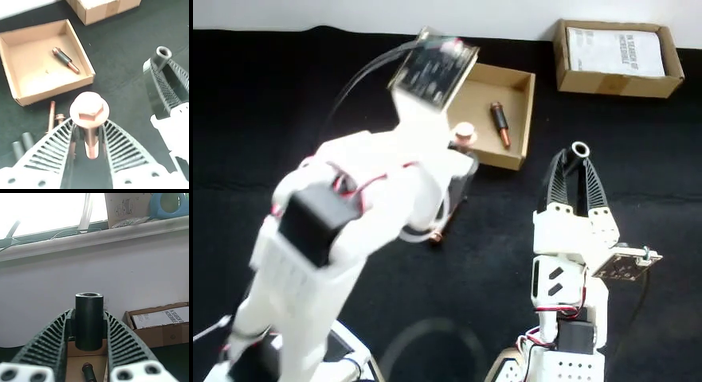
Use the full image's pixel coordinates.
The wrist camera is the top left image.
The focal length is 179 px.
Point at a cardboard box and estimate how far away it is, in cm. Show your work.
Pixel: (6, 59)
Edges: (5, 71), (82, 47)
Size in pixels = √((82 − 5)² + (71 − 47)²) = 81 px
Physical size ≈ 16.6 cm
Distance = focal length × physical size / size in pixels = 179 × 16.6 / 81 = 36.7 cm
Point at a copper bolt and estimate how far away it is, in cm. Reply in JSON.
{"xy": [89, 111], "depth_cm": 9.9}
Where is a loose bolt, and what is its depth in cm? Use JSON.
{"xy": [51, 118], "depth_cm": 35.7}
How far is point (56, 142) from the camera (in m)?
0.10
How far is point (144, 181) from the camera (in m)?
0.07
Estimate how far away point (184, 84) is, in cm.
20.8
